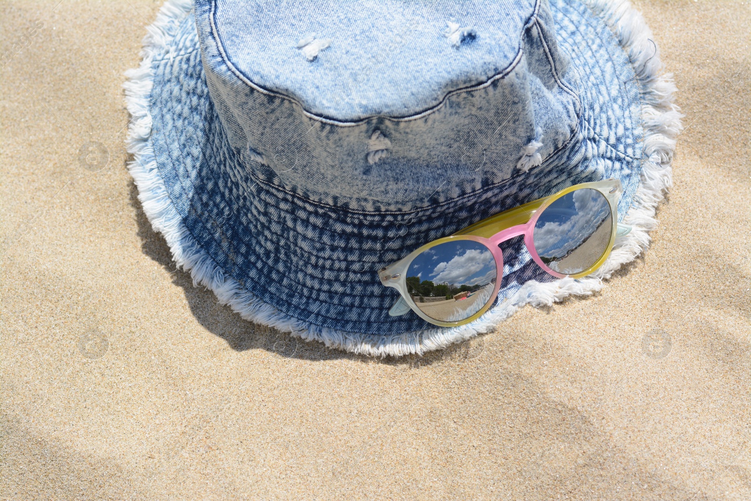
In reality, the mirrored lens at x=452, y=279 is 4.9 cm wide.
The pink sunglasses frame at x=500, y=235 lies at a distance from the mirrored lens at x=452, y=279 of about 3.5 cm.
Lengthwise, the pink sunglasses frame at x=500, y=235 comes in at around 13.9 cm.
Judging from the image, the sunglasses at x=480, y=256 is about 13.9 cm long.
The sunglasses at x=480, y=256 has a depth from the camera of 36.9 cm.
